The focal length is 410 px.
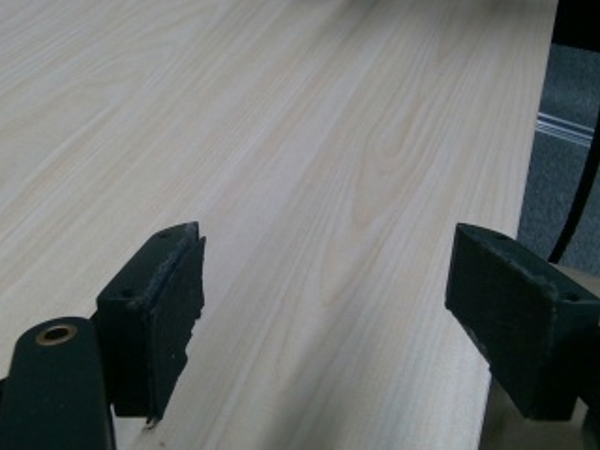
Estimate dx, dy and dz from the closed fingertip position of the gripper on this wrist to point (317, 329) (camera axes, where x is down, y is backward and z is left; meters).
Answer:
(0.034, -0.046, 0.001)

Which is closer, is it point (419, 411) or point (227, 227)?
point (419, 411)

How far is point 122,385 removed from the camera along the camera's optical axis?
0.069 m

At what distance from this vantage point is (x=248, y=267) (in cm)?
17.3

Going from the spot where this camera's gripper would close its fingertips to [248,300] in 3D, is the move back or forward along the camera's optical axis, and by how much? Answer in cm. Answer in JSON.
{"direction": "forward", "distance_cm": 5.1}

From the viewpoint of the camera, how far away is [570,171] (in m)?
1.095

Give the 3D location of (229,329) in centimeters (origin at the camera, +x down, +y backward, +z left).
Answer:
(4.0, -15.7, 2.7)

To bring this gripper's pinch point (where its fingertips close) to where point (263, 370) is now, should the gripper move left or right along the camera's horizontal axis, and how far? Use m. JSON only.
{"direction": "left", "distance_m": 0.021}

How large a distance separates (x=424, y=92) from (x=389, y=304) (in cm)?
14.8

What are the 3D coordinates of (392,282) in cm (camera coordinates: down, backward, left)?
(2.4, -17.2, -3.9)

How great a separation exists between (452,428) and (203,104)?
0.659 ft

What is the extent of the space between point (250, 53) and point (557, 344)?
0.821ft

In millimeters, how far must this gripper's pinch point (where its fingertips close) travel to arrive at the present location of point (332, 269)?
63

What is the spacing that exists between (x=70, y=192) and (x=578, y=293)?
20.2 centimetres

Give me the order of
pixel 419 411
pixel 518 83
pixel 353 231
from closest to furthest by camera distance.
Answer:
pixel 419 411
pixel 353 231
pixel 518 83

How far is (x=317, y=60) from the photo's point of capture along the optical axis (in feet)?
0.870

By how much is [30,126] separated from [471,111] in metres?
0.251

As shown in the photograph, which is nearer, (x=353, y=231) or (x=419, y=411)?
(x=419, y=411)

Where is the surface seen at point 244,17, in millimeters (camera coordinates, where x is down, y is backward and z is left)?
(-150, -292, 40)

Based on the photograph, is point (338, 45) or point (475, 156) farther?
point (338, 45)

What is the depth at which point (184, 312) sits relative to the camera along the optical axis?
3.29 inches

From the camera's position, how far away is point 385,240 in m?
0.184

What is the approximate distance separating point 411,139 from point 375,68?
0.222ft

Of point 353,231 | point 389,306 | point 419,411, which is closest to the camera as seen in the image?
point 419,411

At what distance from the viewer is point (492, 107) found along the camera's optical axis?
245 mm

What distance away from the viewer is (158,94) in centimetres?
23.7

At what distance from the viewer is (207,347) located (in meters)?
0.152
